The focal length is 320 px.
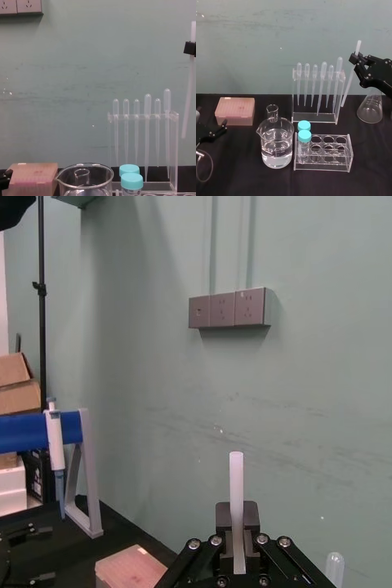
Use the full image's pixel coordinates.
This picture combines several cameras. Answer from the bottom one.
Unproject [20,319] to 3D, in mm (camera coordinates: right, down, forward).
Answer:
(-1198, -493, 2264)

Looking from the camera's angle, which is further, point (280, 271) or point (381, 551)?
point (280, 271)

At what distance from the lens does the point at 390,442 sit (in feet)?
1.941

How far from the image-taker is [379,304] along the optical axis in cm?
59.8

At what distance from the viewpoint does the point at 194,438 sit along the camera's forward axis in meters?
1.010

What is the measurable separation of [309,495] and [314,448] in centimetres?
11.6

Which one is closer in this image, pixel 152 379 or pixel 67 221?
pixel 152 379

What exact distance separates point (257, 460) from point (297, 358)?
287 mm

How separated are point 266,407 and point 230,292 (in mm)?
307

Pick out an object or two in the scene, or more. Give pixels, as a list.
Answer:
- rod (236, 498)

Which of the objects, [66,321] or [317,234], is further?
[66,321]

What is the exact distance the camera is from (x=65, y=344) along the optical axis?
1.700 metres

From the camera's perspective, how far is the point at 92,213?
142.1cm

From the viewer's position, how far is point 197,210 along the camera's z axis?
94.7 centimetres

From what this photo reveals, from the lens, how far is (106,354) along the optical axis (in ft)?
4.587

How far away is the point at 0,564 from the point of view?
428 millimetres

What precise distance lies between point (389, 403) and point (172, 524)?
0.818 metres

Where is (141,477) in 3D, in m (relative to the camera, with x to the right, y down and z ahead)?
(-0.212, 0.333, 1.250)
